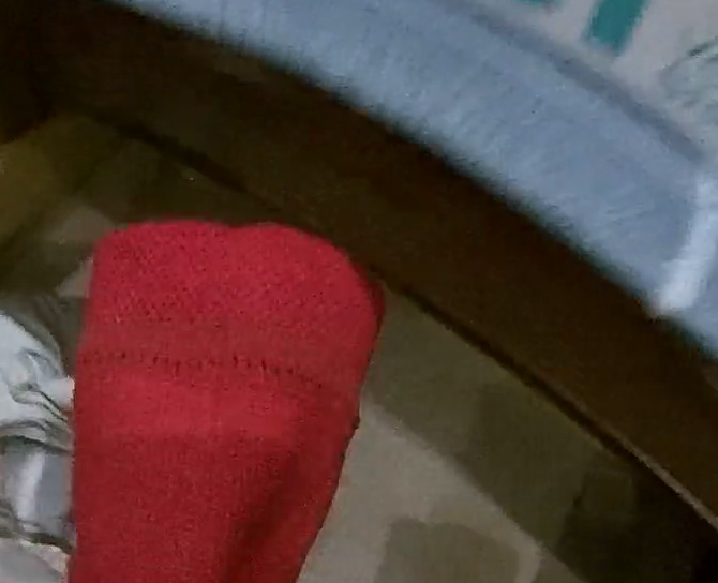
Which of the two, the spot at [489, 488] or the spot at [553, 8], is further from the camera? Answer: It's the spot at [489, 488].
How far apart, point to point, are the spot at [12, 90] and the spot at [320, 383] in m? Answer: The distance is about 0.270 metres.
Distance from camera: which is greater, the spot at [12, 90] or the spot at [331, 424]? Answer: The spot at [12, 90] is more distant.
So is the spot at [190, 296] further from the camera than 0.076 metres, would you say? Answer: Yep.
